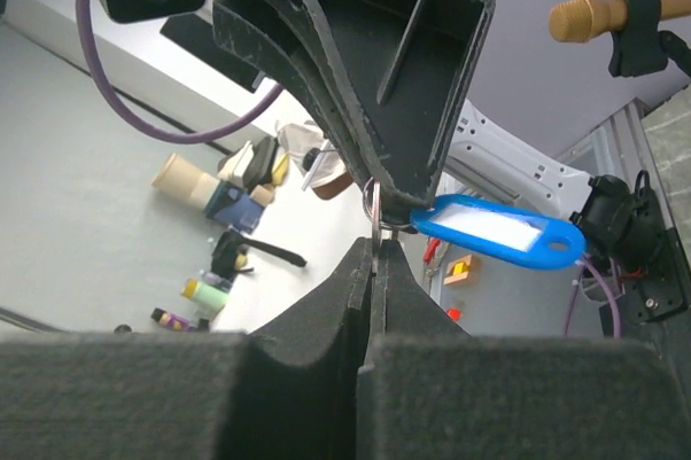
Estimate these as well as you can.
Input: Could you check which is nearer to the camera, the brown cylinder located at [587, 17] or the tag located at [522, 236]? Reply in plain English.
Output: Measured from the camera, the closer of the brown cylinder located at [587, 17] and the tag located at [522, 236] is the tag.
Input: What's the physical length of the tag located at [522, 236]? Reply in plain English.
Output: The length of the tag located at [522, 236] is about 4.5 centimetres.
